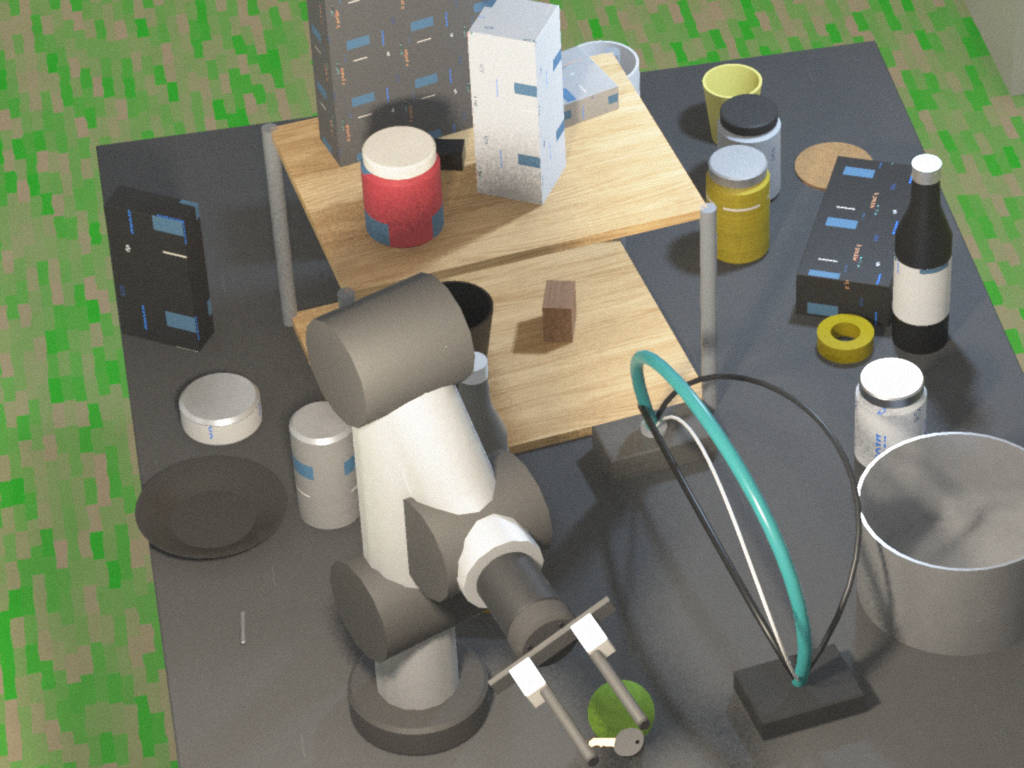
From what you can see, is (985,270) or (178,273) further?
(985,270)

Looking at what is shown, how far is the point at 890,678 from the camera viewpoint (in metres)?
3.329

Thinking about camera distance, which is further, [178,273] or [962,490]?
[178,273]

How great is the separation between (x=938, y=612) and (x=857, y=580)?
0.124 meters

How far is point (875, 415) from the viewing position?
11.485 ft

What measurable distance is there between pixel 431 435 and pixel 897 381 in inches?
25.66

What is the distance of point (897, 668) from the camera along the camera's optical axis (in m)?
3.338

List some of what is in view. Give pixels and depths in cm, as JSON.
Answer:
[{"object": "can", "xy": [324, 467], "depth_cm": 346.6}, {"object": "jar", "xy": [402, 187], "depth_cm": 339.6}]

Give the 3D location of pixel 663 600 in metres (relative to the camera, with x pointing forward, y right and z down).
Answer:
(3.425, 0.149, 0.213)

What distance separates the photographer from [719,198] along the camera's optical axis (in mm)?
3772

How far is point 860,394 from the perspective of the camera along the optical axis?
3.516m

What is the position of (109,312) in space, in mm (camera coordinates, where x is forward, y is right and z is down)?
(5243, -608, -108)

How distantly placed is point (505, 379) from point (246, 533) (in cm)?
34.3

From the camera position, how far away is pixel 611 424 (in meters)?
3.583

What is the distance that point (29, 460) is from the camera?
499.0 cm

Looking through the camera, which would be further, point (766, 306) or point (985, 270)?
point (985, 270)

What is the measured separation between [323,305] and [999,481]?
31.52 inches

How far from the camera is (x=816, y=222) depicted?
12.429 feet
